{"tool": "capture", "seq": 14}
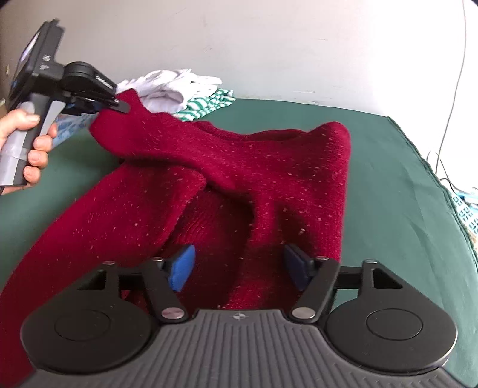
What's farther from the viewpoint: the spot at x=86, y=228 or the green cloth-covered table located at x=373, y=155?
the green cloth-covered table located at x=373, y=155

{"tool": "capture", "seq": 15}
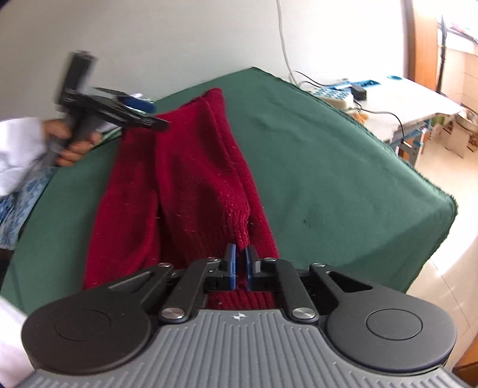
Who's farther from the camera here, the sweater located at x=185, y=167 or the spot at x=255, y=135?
the spot at x=255, y=135

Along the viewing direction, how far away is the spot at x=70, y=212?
around 31.0 cm

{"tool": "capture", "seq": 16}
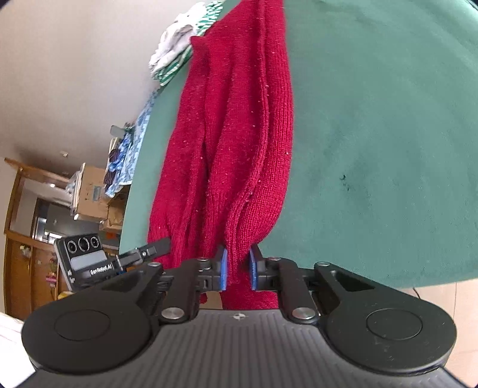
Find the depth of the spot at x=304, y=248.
around 13.9 cm

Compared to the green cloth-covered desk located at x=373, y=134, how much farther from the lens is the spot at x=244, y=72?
around 9.5 cm

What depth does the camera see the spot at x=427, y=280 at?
around 7.6 cm

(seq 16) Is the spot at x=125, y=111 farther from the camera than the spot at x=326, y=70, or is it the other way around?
the spot at x=125, y=111

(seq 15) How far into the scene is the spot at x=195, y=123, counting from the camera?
around 35.1 cm

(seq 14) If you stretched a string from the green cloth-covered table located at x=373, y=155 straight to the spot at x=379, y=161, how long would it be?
around 1.8 cm

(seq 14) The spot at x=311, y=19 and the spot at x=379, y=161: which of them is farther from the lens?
the spot at x=311, y=19

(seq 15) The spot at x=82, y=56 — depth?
around 19.8 cm

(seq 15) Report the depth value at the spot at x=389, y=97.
around 62.2 cm

